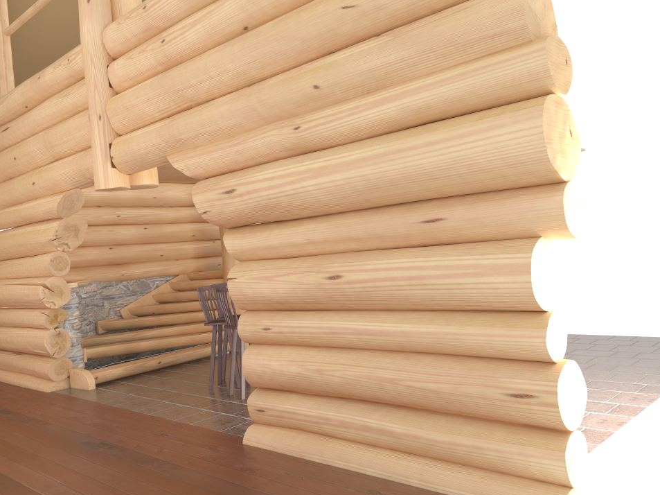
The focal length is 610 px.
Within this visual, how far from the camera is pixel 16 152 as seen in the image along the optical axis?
8.92 metres

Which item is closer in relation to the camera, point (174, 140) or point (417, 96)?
point (417, 96)

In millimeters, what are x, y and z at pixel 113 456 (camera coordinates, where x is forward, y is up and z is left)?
(5424, -1860, 1932)

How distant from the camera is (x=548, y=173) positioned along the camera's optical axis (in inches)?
142

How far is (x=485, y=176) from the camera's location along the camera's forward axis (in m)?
3.83

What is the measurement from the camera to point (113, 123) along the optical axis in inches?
276

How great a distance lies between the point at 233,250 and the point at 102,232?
5755mm

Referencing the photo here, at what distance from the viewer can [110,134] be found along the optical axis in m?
7.08

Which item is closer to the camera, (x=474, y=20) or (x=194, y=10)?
(x=474, y=20)

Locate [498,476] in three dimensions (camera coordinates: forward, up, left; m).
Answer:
(3.89, -1.45, -1.06)

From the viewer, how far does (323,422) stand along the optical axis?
490cm

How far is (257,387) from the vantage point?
18.3 feet

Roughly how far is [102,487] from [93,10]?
17.2 ft

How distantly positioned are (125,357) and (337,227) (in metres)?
7.41

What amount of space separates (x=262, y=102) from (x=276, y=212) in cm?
93

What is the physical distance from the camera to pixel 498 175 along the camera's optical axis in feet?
12.4

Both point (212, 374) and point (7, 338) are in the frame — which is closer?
point (212, 374)

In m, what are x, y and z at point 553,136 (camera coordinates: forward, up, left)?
(3.58, 0.64, -1.29)

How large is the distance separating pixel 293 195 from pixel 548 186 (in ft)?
6.55

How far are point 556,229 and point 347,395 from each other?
2.06m

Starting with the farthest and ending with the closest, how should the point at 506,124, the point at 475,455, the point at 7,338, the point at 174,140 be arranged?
the point at 7,338, the point at 174,140, the point at 475,455, the point at 506,124

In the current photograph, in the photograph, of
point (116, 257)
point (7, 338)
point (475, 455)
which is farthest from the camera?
point (116, 257)

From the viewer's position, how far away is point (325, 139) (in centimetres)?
480
